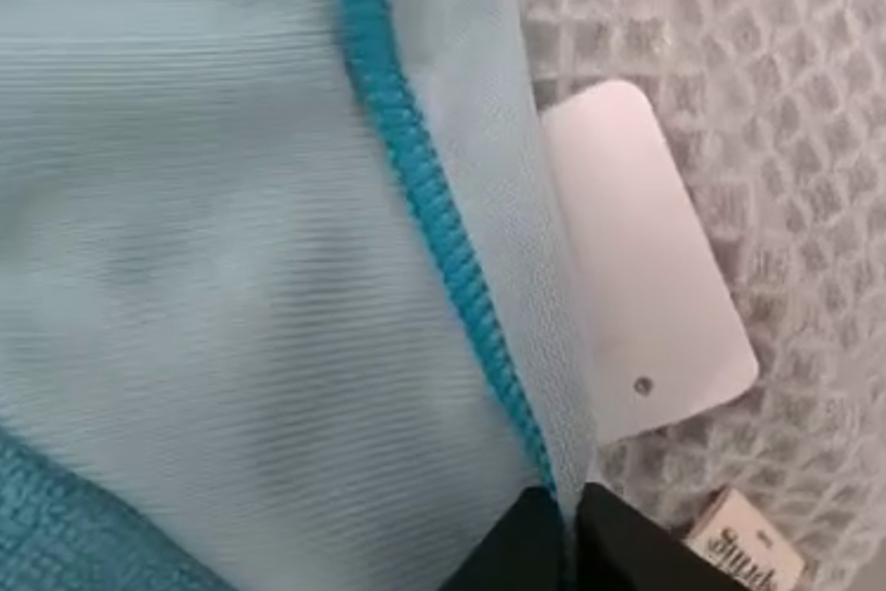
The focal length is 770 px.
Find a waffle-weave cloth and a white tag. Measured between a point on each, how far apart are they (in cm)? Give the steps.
Waffle-weave cloth: at (802, 169), depth ≈ 12.1 cm
White tag: at (653, 287), depth ≈ 11.6 cm
Offset across the image ≈ 3.1 cm
Depth offset = 12.1 - 11.6 = 0.5 cm
Straight-line distance = sqrt(offset across the image^2 + depth offset^2) = sqrt(3.1^2 + 0.5^2) = 3.1 cm
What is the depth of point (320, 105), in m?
0.106
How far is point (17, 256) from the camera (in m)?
0.099
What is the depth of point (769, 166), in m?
0.118
